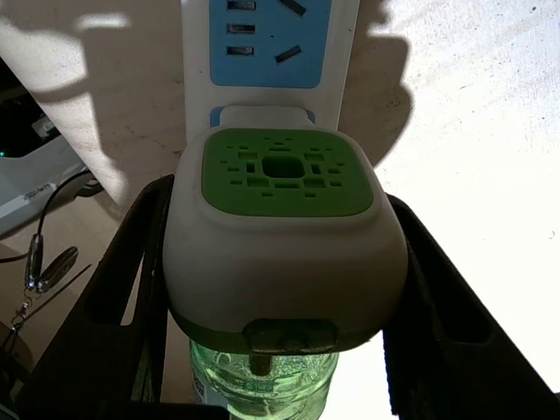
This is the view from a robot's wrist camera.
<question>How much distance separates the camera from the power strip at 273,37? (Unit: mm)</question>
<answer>Approximately 134 mm.</answer>
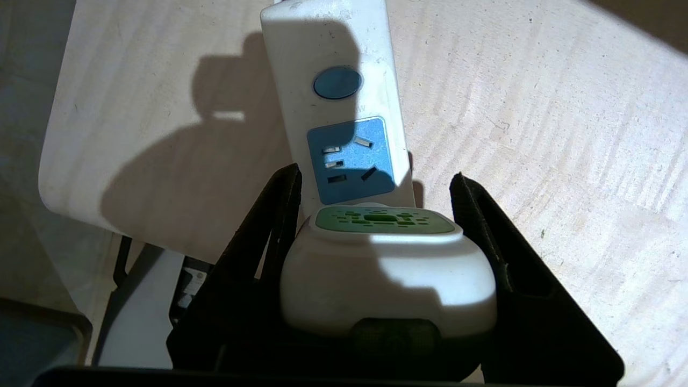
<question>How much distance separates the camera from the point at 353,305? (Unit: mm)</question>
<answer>Approximately 68 mm.</answer>
